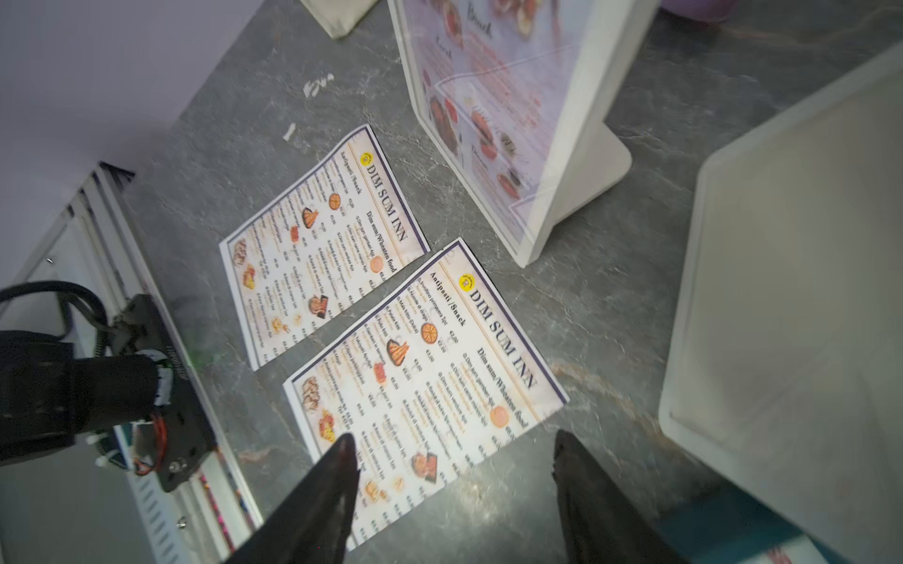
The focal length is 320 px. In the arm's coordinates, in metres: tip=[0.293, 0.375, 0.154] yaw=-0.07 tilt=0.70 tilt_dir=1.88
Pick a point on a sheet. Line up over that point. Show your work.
Sheet: pixel (434, 379)
Going straight down, the gripper lands at: (513, 384)
Error right in the picture ≈ -0.062 m
Error up in the picture ≈ 0.001 m
Picture right, in the arm's axes = (cos(yaw), sin(yaw)) = (cos(-0.07), sin(-0.07)) = (0.998, -0.070)
Picture up, in the arm's axes = (-sin(yaw), cos(yaw)) = (0.070, 0.998)
Move = error right × picture right + error up × picture up = -0.062 × (0.998, -0.070) + 0.001 × (0.070, 0.998) = (-0.062, 0.005) m
Goal = tip + move = (0.293, 0.375) + (-0.062, 0.005) = (0.231, 0.380) m
Length of the move = √((-0.062)² + 0.005²) = 0.062 m
Lined up before moving (within 0.02 m)? 0.062 ≥ 0.02, so no
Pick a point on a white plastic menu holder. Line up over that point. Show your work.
White plastic menu holder: pixel (515, 69)
Going straight down, the gripper lands at: (513, 384)
Error right in the picture ≈ 0.019 m
Error up in the picture ≈ 0.130 m
Picture right, in the arm's axes = (cos(yaw), sin(yaw)) = (cos(-0.07), sin(-0.07)) = (0.998, -0.070)
Picture up, in the arm's axes = (-sin(yaw), cos(yaw)) = (0.070, 0.998)
Move = error right × picture right + error up × picture up = 0.019 × (0.998, -0.070) + 0.130 × (0.070, 0.998) = (0.028, 0.128) m
Goal = tip + move = (0.293, 0.375) + (0.028, 0.128) = (0.321, 0.503) m
Length of the move = √(0.028² + 0.128²) = 0.131 m
Lined up before moving (within 0.02 m)? 0.131 ≥ 0.02, so no
